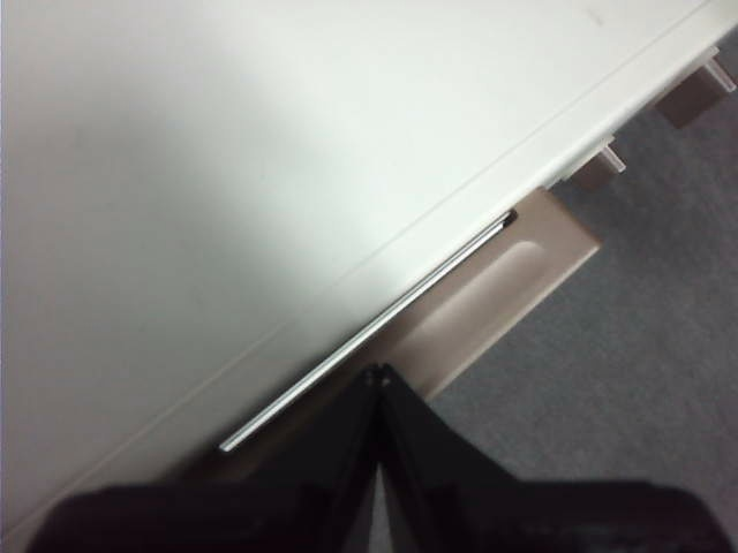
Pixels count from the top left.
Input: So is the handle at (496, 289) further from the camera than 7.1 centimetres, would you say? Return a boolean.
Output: True
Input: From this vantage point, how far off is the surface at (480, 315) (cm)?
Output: 14.9
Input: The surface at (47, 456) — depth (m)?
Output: 0.122
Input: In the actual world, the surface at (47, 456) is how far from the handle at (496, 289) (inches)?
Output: 4.8
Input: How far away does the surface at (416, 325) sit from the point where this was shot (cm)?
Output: 14.6
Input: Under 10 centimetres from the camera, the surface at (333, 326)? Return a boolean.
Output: False
